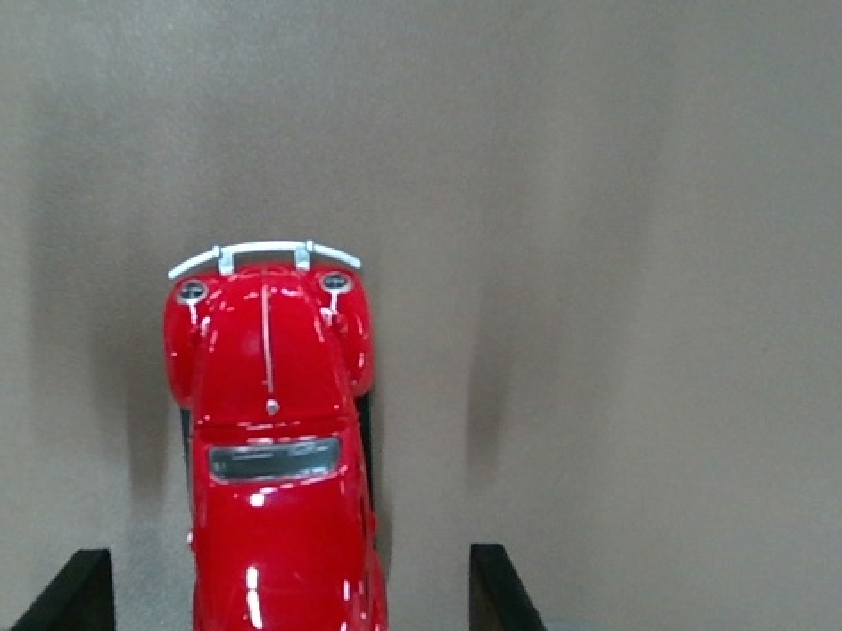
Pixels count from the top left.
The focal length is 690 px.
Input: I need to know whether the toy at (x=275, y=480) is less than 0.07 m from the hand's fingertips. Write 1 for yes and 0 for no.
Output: 1
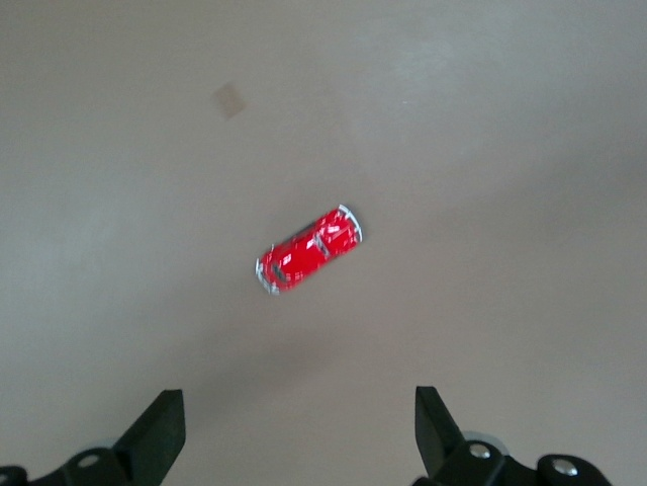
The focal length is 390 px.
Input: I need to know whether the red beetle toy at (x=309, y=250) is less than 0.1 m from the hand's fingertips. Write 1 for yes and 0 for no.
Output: 0
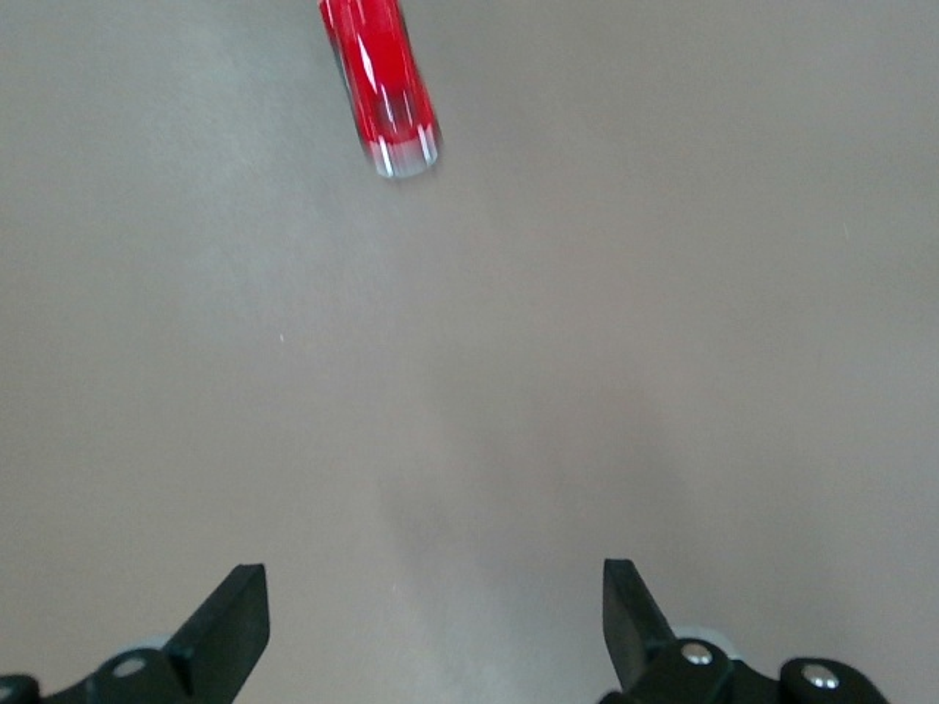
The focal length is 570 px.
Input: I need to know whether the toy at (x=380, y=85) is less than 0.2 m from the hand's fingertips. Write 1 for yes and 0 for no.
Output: 0
